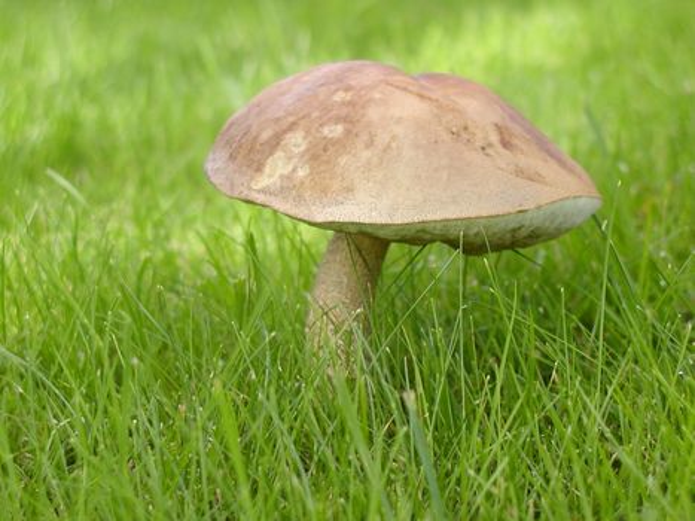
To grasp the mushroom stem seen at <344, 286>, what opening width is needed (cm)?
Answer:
Around 1.8 centimetres.
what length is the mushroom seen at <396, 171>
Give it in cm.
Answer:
Around 10.5 centimetres.
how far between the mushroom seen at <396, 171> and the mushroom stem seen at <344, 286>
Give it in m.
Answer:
Around 0.071 metres.
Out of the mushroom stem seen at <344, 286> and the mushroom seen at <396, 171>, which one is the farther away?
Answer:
The mushroom stem.
